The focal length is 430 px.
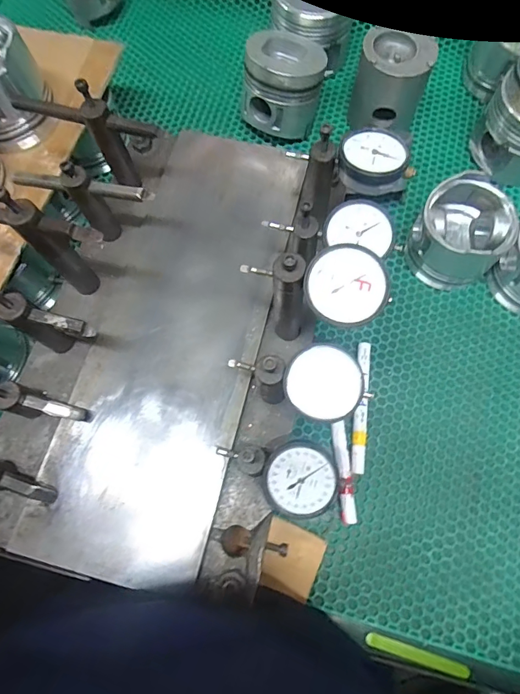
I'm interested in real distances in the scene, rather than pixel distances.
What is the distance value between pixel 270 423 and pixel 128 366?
5.51 inches

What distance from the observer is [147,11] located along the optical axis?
702 millimetres

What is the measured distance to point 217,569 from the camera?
340mm

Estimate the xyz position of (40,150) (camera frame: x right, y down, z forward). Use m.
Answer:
(-0.257, -0.231, 0.505)

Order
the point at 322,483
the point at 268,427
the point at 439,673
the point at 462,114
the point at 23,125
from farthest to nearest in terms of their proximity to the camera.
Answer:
the point at 462,114 → the point at 23,125 → the point at 439,673 → the point at 268,427 → the point at 322,483

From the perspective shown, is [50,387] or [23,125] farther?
[23,125]

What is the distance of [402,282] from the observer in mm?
539

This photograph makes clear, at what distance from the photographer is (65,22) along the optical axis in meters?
0.746

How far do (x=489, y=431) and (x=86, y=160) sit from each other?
618 mm

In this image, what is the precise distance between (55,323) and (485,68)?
67.7 centimetres

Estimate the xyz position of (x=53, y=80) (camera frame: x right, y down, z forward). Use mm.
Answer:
(-238, -308, 492)

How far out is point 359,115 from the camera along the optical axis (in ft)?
1.881

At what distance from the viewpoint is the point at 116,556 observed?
13.48 inches

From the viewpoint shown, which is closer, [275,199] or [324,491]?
[324,491]

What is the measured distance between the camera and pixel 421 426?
1.591 ft

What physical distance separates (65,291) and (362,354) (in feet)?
1.076

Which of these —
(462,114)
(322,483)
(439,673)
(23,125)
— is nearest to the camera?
(322,483)

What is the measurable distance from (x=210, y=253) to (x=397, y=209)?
297 millimetres

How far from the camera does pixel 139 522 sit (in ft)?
1.148

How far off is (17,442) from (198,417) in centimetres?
16.5

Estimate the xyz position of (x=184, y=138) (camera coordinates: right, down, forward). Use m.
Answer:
(-0.082, -0.228, 0.464)

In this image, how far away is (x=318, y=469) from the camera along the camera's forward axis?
31.7 centimetres

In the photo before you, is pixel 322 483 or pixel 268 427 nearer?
pixel 322 483
